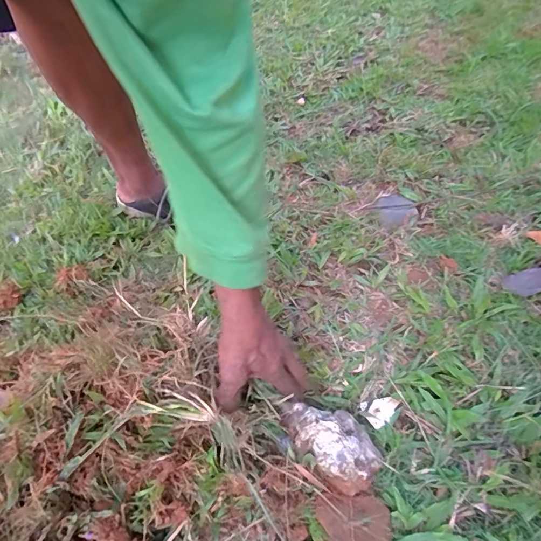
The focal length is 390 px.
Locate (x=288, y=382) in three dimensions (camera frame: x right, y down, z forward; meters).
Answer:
(0.021, 0.133, 0.465)

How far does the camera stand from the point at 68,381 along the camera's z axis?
1.369 ft

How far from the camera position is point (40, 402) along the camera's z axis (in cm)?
40.3

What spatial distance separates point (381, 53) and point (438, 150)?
407 millimetres

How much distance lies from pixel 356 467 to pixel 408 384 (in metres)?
0.132

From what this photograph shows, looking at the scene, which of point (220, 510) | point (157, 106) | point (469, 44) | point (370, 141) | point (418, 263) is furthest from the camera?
point (469, 44)

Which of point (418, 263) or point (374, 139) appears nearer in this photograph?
point (418, 263)

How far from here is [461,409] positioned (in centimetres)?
46.8

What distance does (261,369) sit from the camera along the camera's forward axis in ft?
1.371

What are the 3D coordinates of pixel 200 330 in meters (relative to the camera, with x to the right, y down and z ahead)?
(-0.080, 0.068, 0.446)

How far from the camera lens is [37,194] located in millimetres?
762

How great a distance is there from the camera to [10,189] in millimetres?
784

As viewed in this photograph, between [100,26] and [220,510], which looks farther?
[220,510]

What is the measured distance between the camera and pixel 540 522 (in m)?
0.370

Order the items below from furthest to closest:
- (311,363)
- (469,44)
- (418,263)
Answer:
(469,44) > (418,263) > (311,363)

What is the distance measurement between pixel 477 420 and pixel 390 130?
1.952 ft

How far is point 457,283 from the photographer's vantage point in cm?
58.6

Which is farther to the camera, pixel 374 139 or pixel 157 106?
pixel 374 139

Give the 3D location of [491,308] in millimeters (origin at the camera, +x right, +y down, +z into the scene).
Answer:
(305, 52, 543)

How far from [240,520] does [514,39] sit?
1085 mm

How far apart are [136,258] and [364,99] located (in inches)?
24.17

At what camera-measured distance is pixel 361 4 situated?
1.122 m

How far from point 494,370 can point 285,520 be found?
31.1 centimetres
